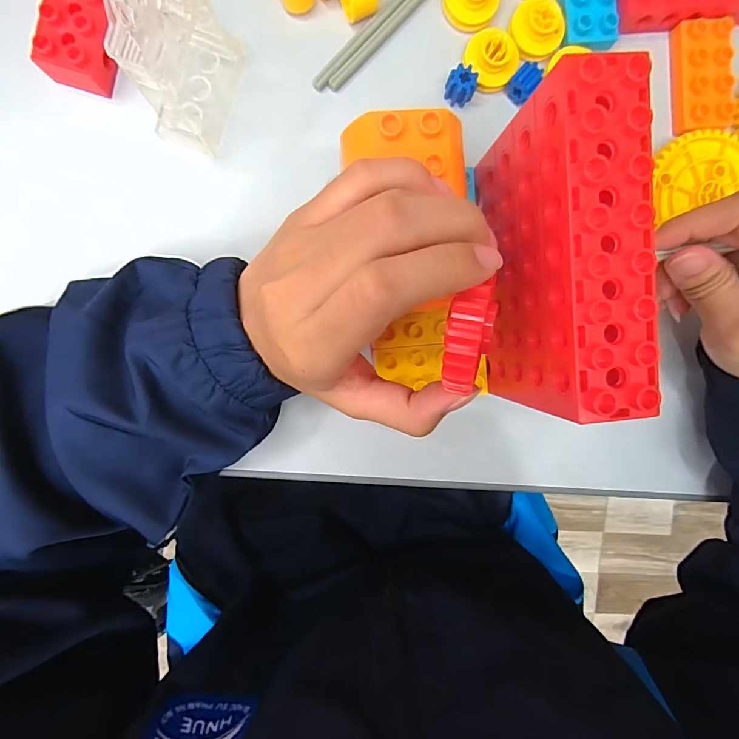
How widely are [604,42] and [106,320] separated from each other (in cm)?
32.5

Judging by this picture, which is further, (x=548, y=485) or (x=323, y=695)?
(x=548, y=485)

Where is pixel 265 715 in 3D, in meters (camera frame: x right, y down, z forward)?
(-0.054, 0.178, 0.205)

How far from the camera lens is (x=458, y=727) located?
0.664 feet

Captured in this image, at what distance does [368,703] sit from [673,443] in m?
0.25

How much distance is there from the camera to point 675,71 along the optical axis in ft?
0.81

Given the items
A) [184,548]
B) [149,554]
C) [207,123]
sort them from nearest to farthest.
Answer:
[207,123]
[184,548]
[149,554]

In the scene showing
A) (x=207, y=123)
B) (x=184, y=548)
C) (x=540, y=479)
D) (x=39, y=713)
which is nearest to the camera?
(x=39, y=713)

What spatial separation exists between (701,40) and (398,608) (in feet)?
1.31

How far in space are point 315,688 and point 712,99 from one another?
1.363 ft

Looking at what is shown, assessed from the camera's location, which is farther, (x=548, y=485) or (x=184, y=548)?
(x=184, y=548)

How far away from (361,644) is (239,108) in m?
0.33

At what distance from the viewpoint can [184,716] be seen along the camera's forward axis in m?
0.22

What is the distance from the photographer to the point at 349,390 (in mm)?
172

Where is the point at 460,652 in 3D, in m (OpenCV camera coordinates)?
(0.054, 0.168, 0.236)

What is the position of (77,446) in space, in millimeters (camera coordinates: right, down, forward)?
(-136, 36, 185)

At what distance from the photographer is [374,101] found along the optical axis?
0.24 metres

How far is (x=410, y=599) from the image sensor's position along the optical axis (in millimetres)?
270

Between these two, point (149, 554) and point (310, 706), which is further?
point (149, 554)

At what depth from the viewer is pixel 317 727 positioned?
0.654 ft

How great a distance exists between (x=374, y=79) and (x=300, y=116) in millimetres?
49

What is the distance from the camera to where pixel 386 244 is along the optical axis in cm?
11.3

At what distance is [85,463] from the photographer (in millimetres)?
190
